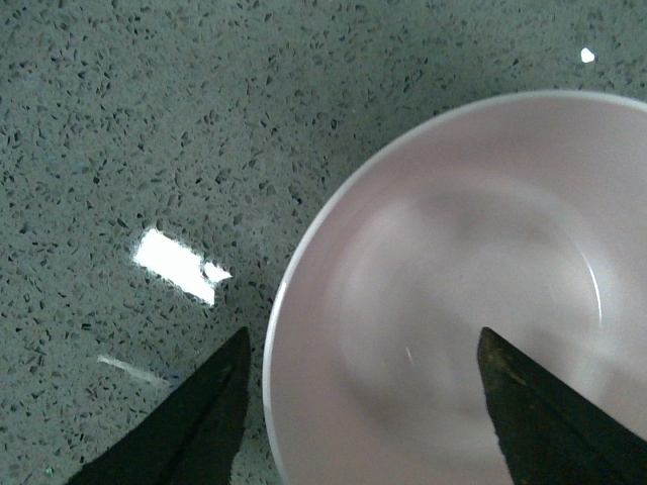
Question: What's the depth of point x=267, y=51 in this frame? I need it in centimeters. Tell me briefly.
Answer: In camera coordinates, point x=267, y=51 has a depth of 12.3 centimeters.

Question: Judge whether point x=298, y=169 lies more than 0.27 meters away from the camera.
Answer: no

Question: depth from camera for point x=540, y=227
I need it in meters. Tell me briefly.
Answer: Relative to the camera, point x=540, y=227 sits at a depth of 0.126 meters.

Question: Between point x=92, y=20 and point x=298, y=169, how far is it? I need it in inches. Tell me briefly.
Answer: Taking depth into account, point x=298, y=169 and point x=92, y=20 are 3.0 inches apart.

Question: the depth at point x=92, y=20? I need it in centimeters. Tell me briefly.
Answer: From the lens, point x=92, y=20 is about 12.1 centimeters away.

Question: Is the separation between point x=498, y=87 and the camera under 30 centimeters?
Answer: yes

